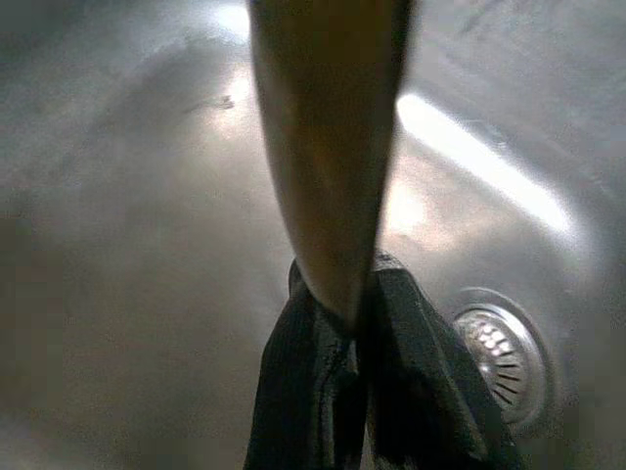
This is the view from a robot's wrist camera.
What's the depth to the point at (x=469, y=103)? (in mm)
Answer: 281 millimeters
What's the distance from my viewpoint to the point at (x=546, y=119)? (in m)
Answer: 0.268 meters
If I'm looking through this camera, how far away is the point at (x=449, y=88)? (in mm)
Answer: 279 millimeters
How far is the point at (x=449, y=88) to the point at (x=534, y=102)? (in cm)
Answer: 5.7 centimeters
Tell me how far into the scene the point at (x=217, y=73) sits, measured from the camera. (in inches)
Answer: 11.7 inches
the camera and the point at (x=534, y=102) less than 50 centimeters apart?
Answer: yes
